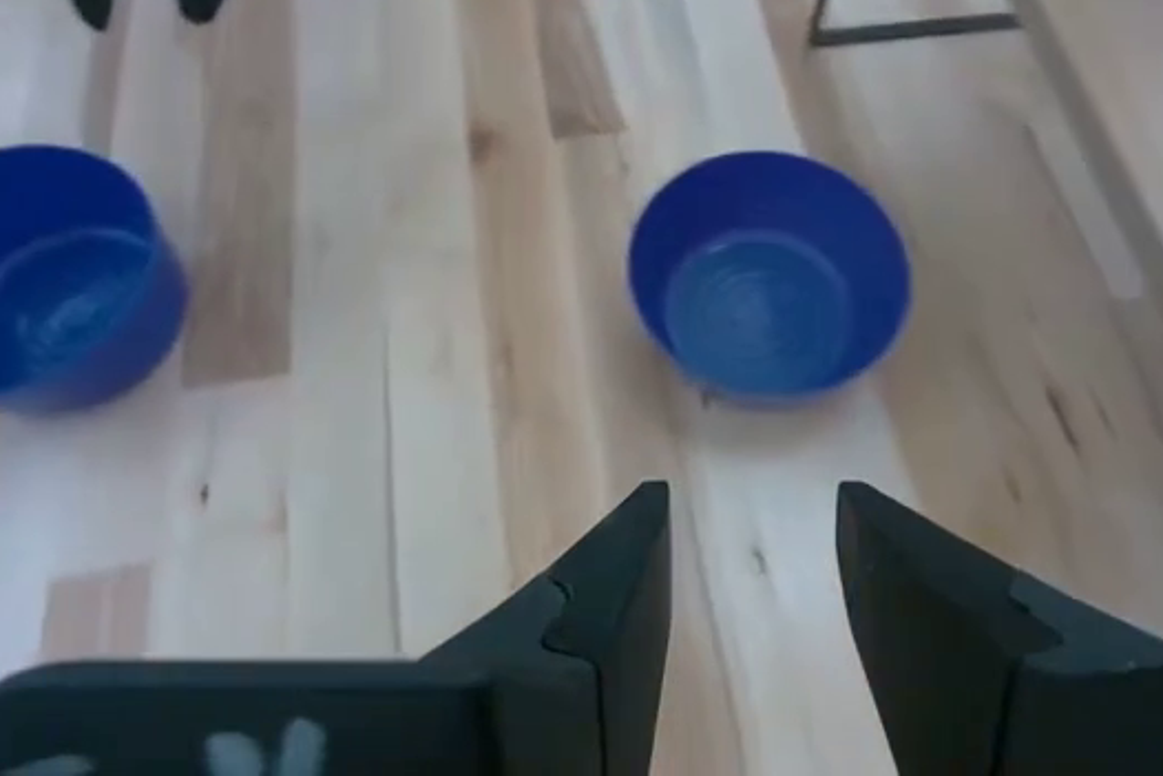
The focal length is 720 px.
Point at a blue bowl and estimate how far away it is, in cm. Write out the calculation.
Position in the image: (768, 266)
Edges: (700, 165), (837, 384)
Apparent span = √((837 − 700)² + (384 − 165)²) = 258 px
Real span ≈ 11.3 cm
Distance = focal length × real span ÷ apparent span = 720 × 11.3 ÷ 258 = 31.5 cm
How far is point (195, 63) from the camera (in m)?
0.377
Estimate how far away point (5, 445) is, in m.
0.292
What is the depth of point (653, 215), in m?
0.307
